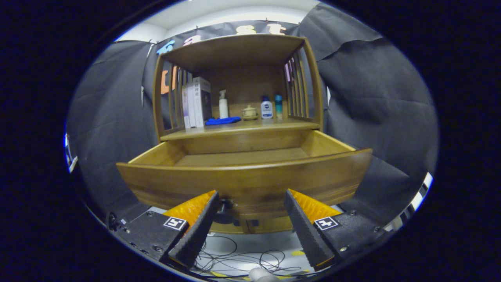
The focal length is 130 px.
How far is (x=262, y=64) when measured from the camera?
1.834ft

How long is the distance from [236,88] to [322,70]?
76.4 cm

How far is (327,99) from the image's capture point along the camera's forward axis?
87.1cm

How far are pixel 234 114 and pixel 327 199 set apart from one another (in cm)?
62.4

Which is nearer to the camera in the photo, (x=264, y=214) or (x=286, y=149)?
(x=264, y=214)

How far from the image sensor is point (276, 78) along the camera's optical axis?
1.991ft

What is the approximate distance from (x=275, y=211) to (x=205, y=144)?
1.218 feet

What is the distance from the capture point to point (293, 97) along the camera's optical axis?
1.752 feet

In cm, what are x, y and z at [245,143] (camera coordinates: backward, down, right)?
(-45.3, 0.3, -3.3)

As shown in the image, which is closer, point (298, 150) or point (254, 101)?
point (298, 150)

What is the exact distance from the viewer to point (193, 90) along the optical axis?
0.47 meters

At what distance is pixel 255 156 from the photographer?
0.41 metres

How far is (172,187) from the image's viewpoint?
153 mm

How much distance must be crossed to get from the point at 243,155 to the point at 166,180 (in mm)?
292

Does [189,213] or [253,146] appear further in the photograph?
[253,146]

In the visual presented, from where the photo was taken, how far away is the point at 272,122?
460 millimetres

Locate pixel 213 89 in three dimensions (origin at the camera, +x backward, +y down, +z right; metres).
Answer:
(-0.617, -0.343, -0.228)
